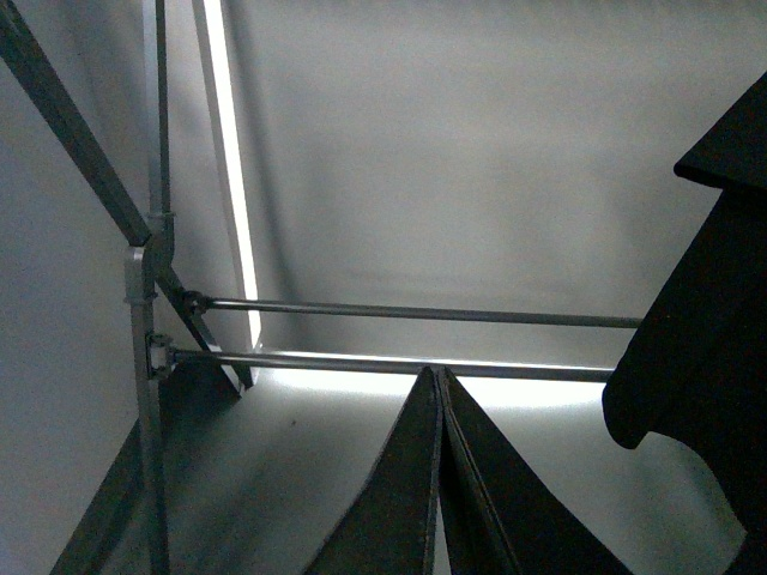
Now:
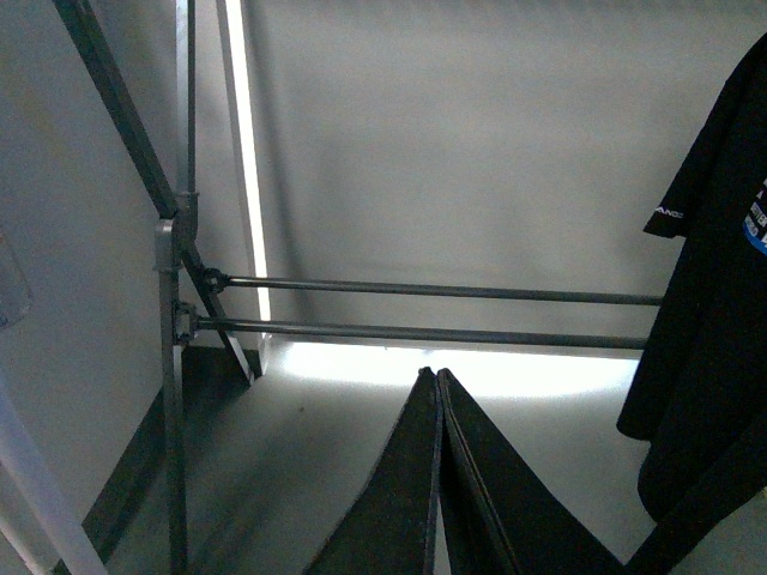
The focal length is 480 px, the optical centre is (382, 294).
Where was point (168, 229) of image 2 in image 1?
[139, 257]
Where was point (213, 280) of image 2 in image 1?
[194, 303]
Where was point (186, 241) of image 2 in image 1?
[160, 266]
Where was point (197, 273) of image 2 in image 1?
[175, 296]
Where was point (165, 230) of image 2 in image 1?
[136, 258]
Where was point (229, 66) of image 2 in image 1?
[208, 67]
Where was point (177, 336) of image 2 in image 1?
[153, 369]
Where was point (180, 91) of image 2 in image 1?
[149, 104]
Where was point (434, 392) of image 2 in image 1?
on the gripper
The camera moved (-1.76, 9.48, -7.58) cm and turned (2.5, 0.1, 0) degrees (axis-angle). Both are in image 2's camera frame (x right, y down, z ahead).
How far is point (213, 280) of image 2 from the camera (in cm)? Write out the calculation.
In image 1: (194, 303)
Lens distortion: small
Corrected for the turn = (194, 303) rotated by (-2.5, -0.1, 0) degrees = (193, 324)
Shift in y = 324 - 280 = 44 px
Pixels from centre = 324 - 294 = 30 px
Depth = (focal length · move down - pixels from centre · move ahead) / shift = (480 · 9.48 - 30 · (-7.58)) / 44 = (4550.4 - (-227.4)) / 44 = 4777.8 / 44 = 108.6 cm
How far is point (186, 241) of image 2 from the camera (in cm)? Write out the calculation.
In image 1: (160, 266)
Lens distortion: small
Corrected for the turn = (160, 266) rotated by (-2.5, -0.1, 0) degrees = (159, 287)
Shift in y = 287 - 241 = 46 px
Pixels from centre = 287 - 294 = -7 px
Depth = (focal length · move down - pixels from centre · move ahead) / shift = (480 · 9.48 - (-7) · (-7.58)) / 46 = (4550.4 - 53.06) / 46 = 4497.34 / 46 = 97.8 cm
